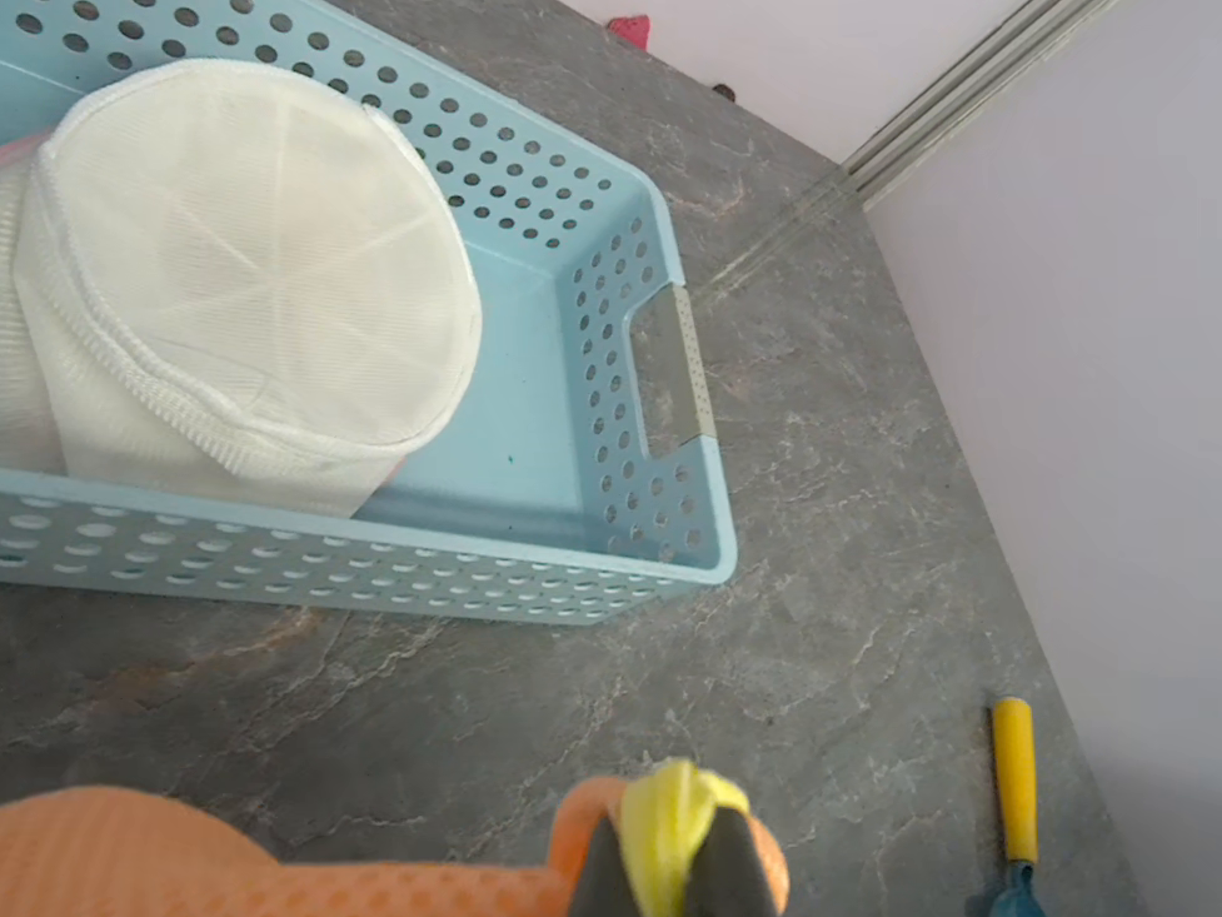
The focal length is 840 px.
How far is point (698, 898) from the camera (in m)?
0.078
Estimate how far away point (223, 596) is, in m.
0.283
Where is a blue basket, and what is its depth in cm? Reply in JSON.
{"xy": [558, 509], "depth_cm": 40.5}
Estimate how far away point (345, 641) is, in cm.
31.3
